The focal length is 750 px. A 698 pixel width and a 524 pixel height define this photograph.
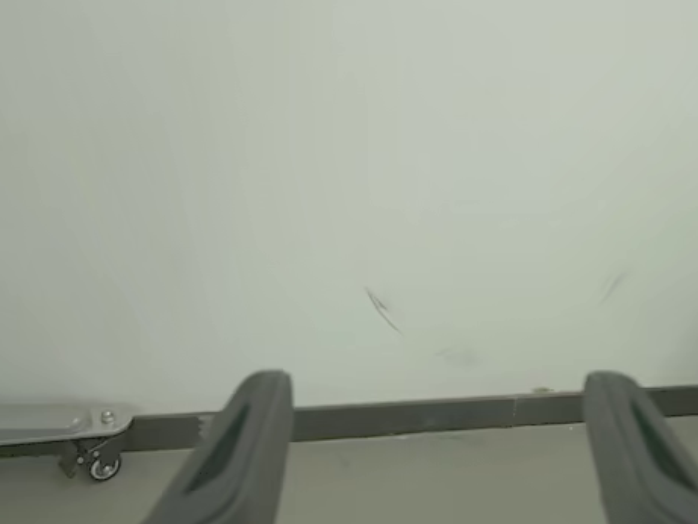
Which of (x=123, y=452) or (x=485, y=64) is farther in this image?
(x=123, y=452)

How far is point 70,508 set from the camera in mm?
839

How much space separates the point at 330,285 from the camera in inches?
32.82

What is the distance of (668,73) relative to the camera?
2.358 feet

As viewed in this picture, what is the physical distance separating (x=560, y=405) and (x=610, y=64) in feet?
1.372

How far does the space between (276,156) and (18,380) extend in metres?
0.401

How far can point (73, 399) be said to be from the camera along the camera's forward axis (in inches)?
35.33

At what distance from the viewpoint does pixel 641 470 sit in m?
0.079

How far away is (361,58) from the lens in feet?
2.364

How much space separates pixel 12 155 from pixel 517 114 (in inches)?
19.49

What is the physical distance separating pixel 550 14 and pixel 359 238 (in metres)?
0.299

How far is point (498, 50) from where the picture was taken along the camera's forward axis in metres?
0.714

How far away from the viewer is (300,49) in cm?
71.8

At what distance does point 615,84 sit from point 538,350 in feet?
1.070

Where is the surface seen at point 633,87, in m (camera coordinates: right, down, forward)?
(0.288, -0.177, 0.727)

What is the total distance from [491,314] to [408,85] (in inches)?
11.17

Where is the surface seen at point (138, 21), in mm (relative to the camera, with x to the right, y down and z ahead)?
(-188, -217, 709)

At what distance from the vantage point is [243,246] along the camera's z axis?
0.810 meters

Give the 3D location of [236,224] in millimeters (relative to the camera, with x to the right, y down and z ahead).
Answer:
(-114, -37, 799)

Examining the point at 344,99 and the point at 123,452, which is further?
the point at 123,452

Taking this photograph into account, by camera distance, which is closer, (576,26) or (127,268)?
(576,26)
